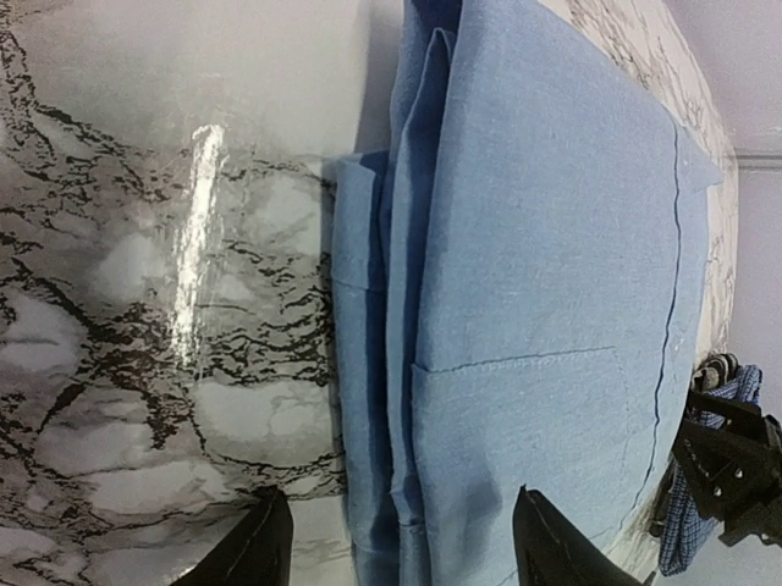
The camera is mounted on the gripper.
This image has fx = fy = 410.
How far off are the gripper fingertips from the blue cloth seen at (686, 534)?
About 414 mm.
